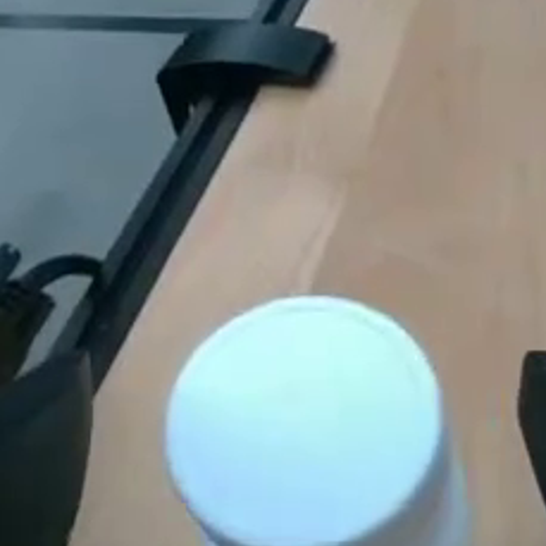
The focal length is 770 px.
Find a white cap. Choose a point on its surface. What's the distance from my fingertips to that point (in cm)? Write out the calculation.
Where the fingertips would meet: pixel (302, 380), depth ≈ 10.9 cm
White cap: pixel (306, 447), depth ≈ 9.1 cm
Forward = object depth − fingertip depth = 9.1 − 10.9 = -1.8 cm
Right of the fingertips ≈ -0.1 cm
Down from the fingertips ≈ 0.5 cm
Straight-line distance = √(forward² + right² + down²) = √((-1.8)² + (-0.1)² + 0.5²) = 1.9 cm
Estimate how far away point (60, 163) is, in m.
1.676
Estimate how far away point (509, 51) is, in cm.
25.7
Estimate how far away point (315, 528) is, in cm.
8.5
